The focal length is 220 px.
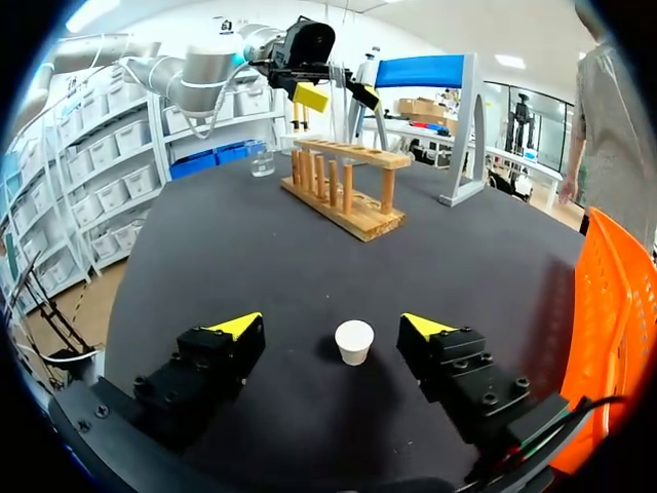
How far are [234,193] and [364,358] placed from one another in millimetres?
386

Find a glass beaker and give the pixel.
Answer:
(264, 160)

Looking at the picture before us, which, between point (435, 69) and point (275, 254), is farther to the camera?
point (435, 69)

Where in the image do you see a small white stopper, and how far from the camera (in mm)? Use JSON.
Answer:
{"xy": [354, 342], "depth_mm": 107}

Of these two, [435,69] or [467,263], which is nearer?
[467,263]

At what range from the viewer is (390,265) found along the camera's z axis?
0.195 meters

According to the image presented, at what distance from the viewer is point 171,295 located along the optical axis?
164 millimetres

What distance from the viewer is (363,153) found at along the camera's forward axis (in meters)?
0.230

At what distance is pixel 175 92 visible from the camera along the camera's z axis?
0.874 ft

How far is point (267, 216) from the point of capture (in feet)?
0.967

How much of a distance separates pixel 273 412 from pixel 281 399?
0.010 m

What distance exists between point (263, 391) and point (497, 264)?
0.778 ft

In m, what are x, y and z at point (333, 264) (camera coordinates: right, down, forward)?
(0.000, 0.023, 0.201)

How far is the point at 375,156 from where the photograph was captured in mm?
217

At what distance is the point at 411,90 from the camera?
2.943m

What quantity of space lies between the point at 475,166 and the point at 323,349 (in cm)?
43.3

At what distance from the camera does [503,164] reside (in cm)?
228.7

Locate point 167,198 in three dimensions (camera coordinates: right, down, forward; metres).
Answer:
(-0.412, -0.103, 0.418)

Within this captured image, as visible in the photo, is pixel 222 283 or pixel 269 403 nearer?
pixel 269 403
